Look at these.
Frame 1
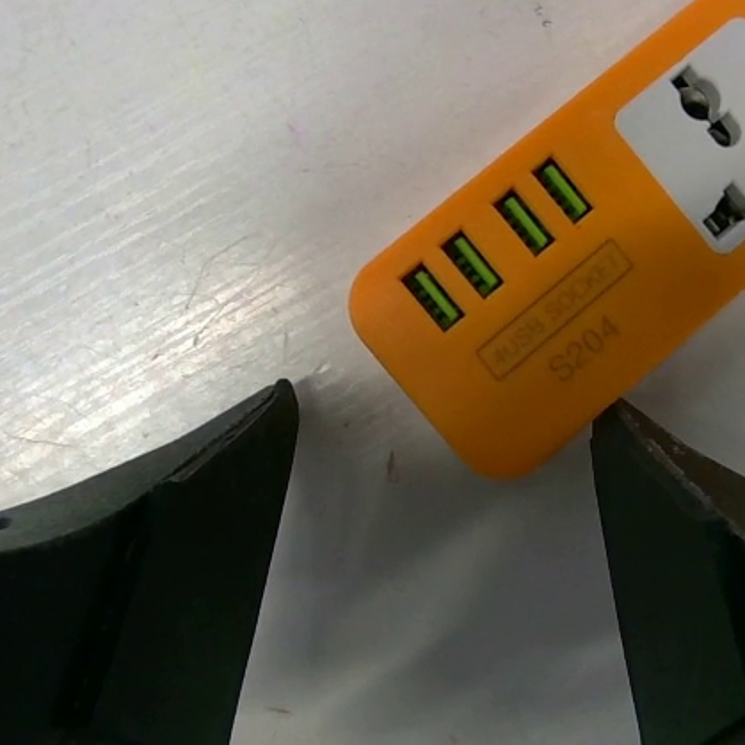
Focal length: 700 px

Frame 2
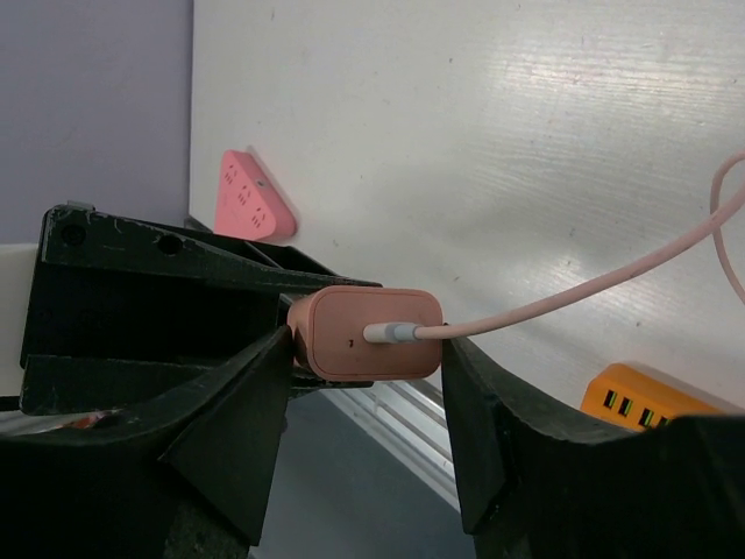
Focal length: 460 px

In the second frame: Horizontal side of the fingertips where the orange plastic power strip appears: right
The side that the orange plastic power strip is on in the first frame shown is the right.
